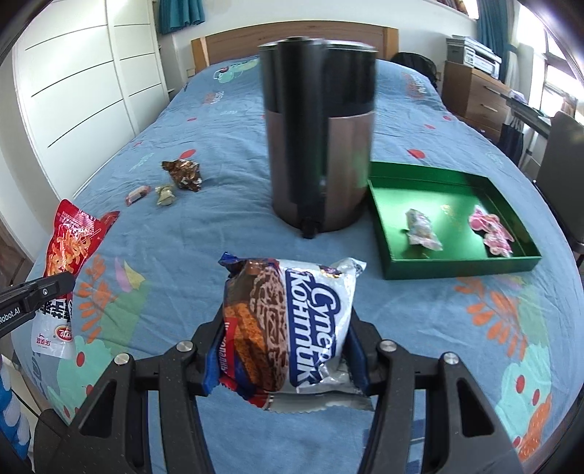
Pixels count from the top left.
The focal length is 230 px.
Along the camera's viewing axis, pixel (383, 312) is 201 millimeters out.
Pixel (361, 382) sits 67 millimeters from the camera.
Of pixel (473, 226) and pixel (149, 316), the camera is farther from pixel (473, 226).
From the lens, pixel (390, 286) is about 222 millimeters away.
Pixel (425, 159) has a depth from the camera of 402 millimeters.
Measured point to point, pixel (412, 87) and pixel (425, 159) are 773 millimeters apart.
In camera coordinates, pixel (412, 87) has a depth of 779 millimeters.
